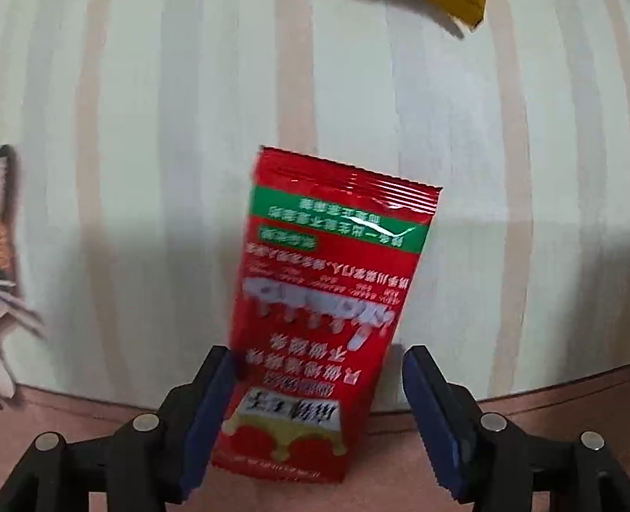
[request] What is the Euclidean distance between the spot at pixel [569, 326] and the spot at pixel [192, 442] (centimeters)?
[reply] 12.2
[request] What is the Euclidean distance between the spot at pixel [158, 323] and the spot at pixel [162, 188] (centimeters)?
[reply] 4.5
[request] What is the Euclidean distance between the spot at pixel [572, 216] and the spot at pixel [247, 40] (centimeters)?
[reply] 11.5
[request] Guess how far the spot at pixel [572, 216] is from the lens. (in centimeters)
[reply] 9.4
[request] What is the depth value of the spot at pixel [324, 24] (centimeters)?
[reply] 8.9
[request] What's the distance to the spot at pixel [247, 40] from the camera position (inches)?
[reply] 3.6
